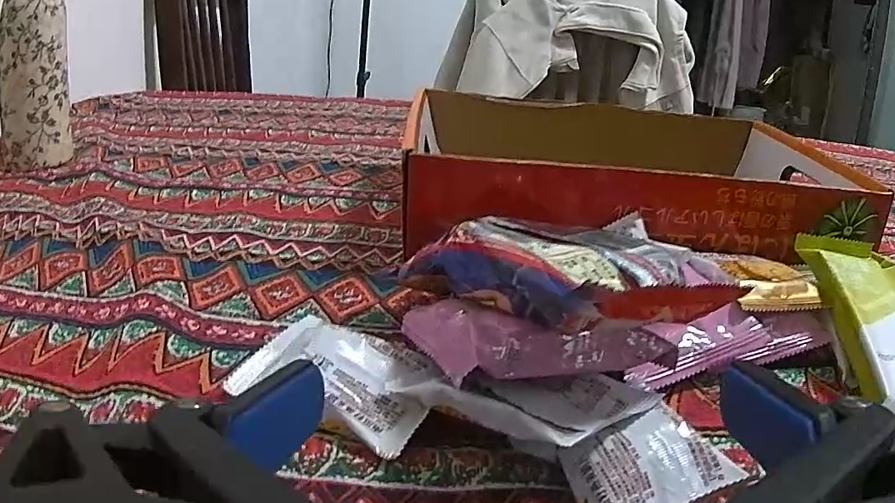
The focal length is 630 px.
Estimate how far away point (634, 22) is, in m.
1.342
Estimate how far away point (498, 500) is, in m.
0.192
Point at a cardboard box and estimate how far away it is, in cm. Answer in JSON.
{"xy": [706, 181], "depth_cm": 35.1}
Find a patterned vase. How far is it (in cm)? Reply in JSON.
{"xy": [35, 77], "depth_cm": 40.9}
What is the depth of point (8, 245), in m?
0.302
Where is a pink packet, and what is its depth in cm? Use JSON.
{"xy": [466, 336], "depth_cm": 21.2}
